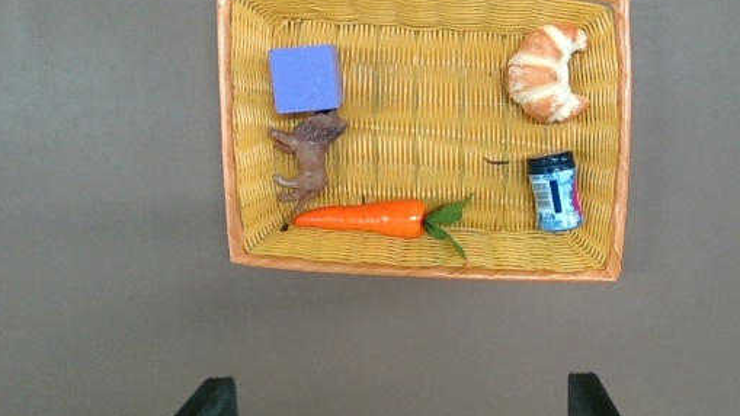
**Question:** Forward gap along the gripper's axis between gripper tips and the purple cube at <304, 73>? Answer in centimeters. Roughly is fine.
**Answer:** 39 centimeters.

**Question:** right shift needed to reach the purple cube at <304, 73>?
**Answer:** No.

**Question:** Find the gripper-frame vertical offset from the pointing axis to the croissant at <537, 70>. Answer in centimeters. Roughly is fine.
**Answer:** 12 centimeters up.

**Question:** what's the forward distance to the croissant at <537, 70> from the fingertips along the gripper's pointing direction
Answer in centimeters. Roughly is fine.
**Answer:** 40 centimeters.

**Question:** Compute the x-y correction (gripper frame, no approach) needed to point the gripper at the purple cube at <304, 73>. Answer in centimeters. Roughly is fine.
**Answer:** 12 centimeters left, 12 centimeters up.

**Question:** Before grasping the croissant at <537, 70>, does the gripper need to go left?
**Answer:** No.

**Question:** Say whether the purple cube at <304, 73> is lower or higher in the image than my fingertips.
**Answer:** Higher.

